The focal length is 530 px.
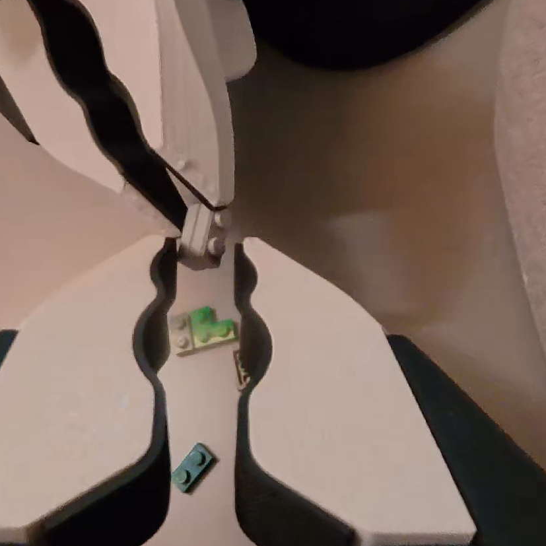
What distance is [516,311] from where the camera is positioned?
180 millimetres

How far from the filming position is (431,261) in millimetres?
193

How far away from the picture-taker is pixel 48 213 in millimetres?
252

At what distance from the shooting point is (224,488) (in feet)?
0.59

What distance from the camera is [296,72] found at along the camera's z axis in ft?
0.80

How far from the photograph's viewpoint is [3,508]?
0.06 m

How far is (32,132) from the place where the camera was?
0.15 m

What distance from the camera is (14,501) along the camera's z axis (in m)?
0.06

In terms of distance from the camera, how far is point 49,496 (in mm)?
63
